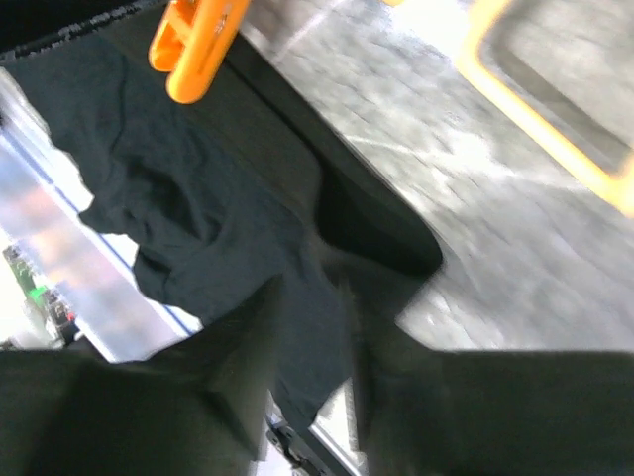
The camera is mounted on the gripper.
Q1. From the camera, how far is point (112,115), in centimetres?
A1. It's roughly 23.6 centimetres from the lens.

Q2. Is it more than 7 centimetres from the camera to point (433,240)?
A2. yes

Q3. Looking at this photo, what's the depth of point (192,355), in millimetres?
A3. About 75 millimetres.

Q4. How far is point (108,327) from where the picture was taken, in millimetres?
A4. That's 585 millimetres.

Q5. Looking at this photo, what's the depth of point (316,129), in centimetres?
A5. Point (316,129) sits about 15.2 centimetres away.

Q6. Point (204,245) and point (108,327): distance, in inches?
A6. The distance is about 17.4 inches.

